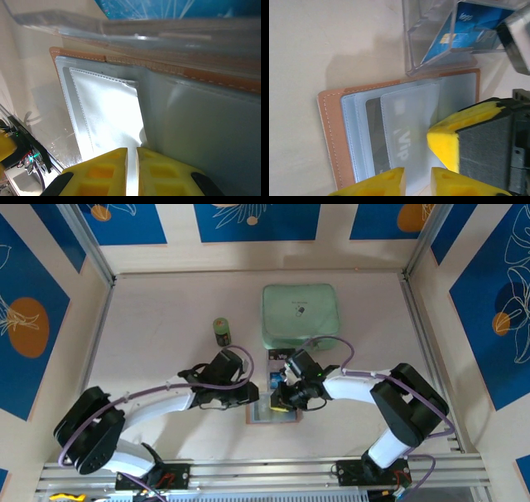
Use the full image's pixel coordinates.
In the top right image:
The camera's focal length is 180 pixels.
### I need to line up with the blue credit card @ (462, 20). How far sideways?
32 mm right, approximately.

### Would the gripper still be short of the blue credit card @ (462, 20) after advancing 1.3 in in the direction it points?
Yes.

